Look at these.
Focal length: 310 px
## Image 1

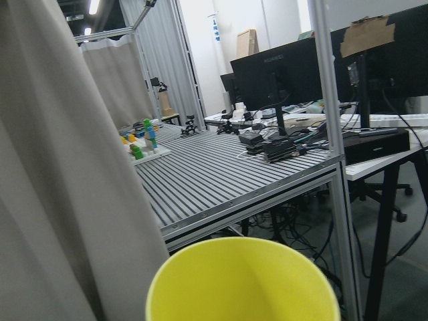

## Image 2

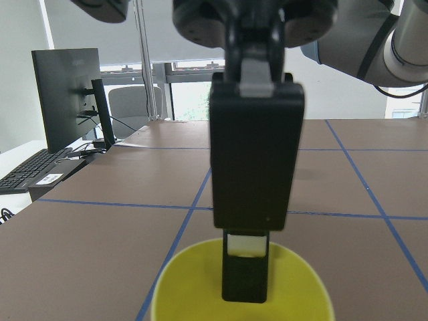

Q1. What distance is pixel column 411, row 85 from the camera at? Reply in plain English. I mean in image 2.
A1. The camera is separated from pixel column 411, row 85 by 0.386 meters.

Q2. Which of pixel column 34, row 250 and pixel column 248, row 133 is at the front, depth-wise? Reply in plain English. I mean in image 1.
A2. Between pixel column 34, row 250 and pixel column 248, row 133, the one that comes first in depth is pixel column 34, row 250.

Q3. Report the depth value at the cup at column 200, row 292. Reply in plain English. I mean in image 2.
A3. The camera is separated from the cup at column 200, row 292 by 0.178 meters.

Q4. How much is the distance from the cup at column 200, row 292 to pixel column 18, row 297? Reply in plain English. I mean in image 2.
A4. The distance separating the cup at column 200, row 292 and pixel column 18, row 297 is roughly 0.424 meters.

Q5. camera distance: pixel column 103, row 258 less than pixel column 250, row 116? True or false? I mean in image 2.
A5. False

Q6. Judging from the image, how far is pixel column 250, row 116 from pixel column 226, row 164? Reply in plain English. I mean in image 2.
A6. Measured point to point, pixel column 250, row 116 and pixel column 226, row 164 are 0.023 meters apart.

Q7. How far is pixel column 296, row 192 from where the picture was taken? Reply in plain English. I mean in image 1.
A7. Relative to the camera, pixel column 296, row 192 sits at a depth of 0.928 meters.

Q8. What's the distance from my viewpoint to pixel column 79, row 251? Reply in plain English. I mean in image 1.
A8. The depth at pixel column 79, row 251 is 0.679 meters.

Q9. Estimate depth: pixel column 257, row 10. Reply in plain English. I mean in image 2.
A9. The distance from the camera to pixel column 257, row 10 is 0.124 meters.

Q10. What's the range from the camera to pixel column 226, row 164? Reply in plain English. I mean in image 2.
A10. The depth of pixel column 226, row 164 is 0.121 meters.

